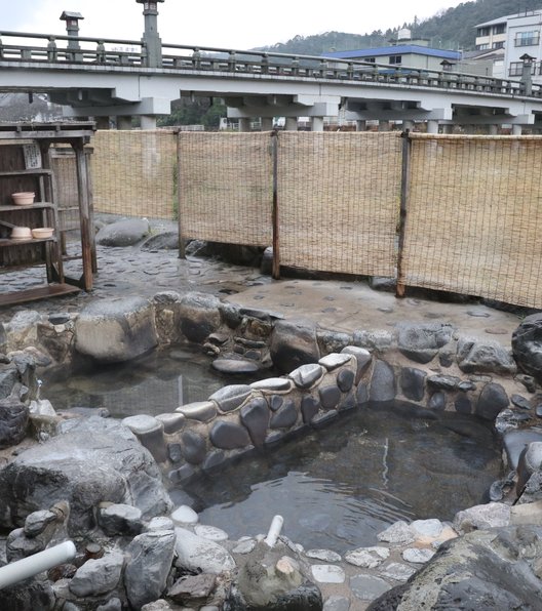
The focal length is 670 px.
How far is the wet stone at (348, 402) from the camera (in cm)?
716.0
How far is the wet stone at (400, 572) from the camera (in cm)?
416.4
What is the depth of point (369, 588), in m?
4.000
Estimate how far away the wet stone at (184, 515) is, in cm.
484.8
